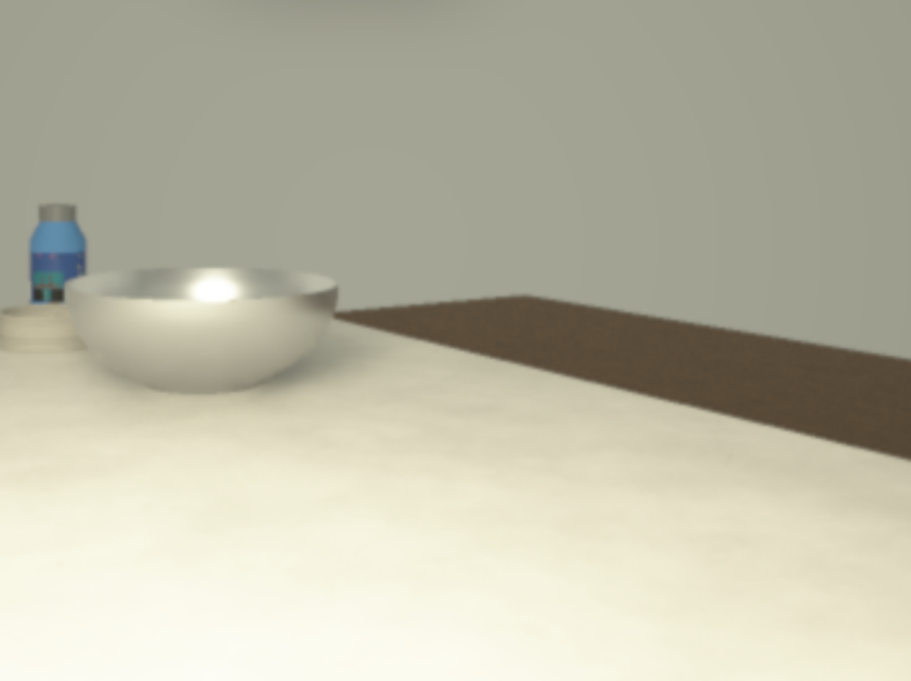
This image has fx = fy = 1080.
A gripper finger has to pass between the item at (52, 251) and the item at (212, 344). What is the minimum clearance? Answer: 0.192 meters.
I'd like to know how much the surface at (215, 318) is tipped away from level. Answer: 82 degrees.
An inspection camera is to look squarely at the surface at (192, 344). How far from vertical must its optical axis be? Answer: 63 degrees.
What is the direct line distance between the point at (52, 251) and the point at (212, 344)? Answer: 0.350 meters.
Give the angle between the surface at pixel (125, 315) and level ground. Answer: 82 degrees.
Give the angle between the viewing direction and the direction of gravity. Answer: 80 degrees.
